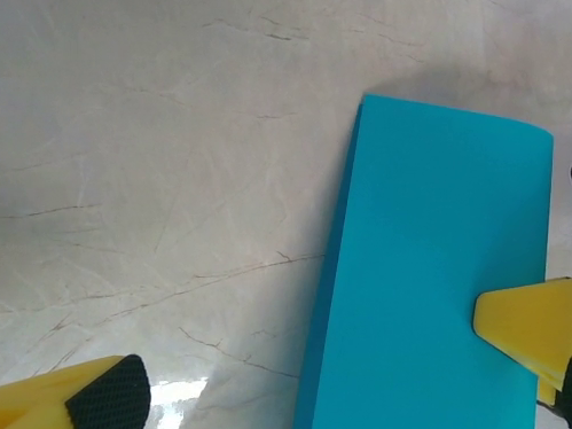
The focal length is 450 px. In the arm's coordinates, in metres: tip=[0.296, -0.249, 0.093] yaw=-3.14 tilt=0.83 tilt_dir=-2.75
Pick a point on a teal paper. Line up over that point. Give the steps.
Teal paper: pixel (408, 398)
Spot straight below the gripper: (187, 290)
Offset right in the picture ≈ 0.055 m
Offset up in the picture ≈ -0.042 m
Picture right, in the arm's axes = (cos(yaw), sin(yaw)) = (cos(-3.14), sin(-3.14)) = (-1.000, -0.002)
Picture up, in the arm's axes = (-sin(yaw), cos(yaw)) = (0.002, -1.000)
Move = offset right × picture right + offset up × picture up = 0.055 × (-1.000, -0.002) + (-0.042) × (0.002, -1.000) = (-0.055, 0.042) m
New position = tip + move = (0.296, -0.249) + (-0.055, 0.042) = (0.241, -0.207) m
Length of the move = √((-0.055)² + 0.042²) = 0.069 m
Lined up before moving (within 0.02 m)? 0.069 ≥ 0.02, so no
